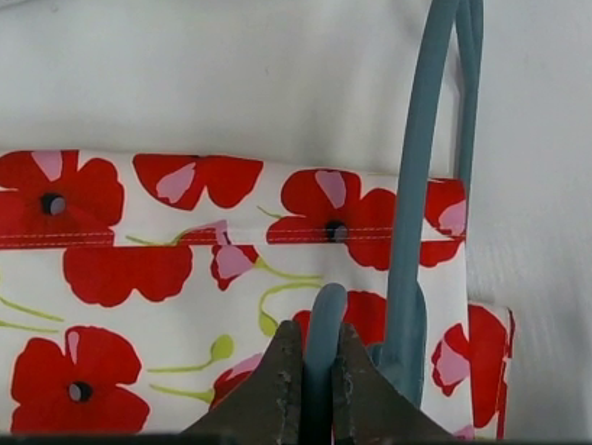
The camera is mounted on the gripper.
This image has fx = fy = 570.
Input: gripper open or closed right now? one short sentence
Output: It looks closed around a blue-grey piece.
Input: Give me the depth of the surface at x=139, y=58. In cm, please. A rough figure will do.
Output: 27
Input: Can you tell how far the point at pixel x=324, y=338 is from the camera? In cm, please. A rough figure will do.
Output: 12
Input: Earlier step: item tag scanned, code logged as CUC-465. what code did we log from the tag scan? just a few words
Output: Code CUC-465
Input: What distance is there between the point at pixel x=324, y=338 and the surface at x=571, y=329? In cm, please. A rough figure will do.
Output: 20
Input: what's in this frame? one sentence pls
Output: A dark gripper at the bottom edge with a blue-grey rounded piece between its fingers, above a white fabric item with red flowers on a pale surface.
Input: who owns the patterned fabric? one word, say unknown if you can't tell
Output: Unknown
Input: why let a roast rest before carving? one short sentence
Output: Resting helps the meat hold on to its juices when it's cut.
